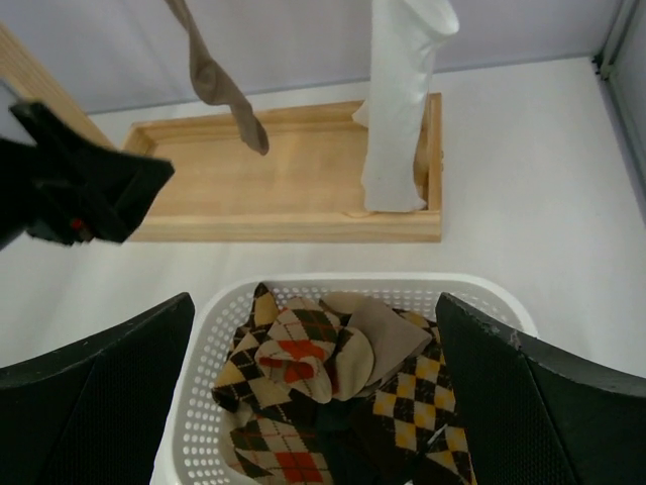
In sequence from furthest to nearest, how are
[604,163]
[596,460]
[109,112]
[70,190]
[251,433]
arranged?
[109,112] > [604,163] > [251,433] > [70,190] > [596,460]

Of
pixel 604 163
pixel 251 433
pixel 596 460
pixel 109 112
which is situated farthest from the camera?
pixel 109 112

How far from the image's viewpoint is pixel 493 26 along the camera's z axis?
645mm

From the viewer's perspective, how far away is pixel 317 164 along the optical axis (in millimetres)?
646

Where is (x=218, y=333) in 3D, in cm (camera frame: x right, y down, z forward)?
(-12.2, 10.3, 46.2)

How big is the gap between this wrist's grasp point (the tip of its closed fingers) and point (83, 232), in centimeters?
20.3

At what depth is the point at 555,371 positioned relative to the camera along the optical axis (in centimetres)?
8.0

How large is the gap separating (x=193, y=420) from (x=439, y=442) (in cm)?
25.5

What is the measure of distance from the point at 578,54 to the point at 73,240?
31.03 inches

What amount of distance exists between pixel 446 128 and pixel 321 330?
408 mm

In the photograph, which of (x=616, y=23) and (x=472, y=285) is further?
(x=616, y=23)

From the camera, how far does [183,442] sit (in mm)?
394

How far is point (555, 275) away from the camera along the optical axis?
46.7 cm

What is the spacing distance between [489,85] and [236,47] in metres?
0.465

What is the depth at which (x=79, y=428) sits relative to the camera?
80mm

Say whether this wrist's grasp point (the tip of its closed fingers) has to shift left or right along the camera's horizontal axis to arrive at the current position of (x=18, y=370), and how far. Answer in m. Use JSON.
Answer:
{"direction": "left", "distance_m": 0.058}

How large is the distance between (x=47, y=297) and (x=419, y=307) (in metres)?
0.591

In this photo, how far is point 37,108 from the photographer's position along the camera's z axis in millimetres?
222

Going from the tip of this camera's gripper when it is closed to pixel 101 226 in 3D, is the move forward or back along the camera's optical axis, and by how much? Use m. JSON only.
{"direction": "forward", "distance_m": 0.122}

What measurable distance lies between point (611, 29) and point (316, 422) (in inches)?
28.92

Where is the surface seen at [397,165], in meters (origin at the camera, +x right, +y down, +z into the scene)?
(0.071, -0.077, 0.376)

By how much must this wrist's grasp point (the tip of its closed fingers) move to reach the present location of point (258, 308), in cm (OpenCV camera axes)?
(-6.6, 4.9, 28.4)

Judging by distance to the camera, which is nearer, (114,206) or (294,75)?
(114,206)

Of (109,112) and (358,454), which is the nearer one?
(358,454)

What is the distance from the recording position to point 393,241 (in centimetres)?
53.7

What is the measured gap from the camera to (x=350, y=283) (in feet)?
1.422

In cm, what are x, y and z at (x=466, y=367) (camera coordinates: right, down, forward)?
(4.4, 3.7, 12.1)
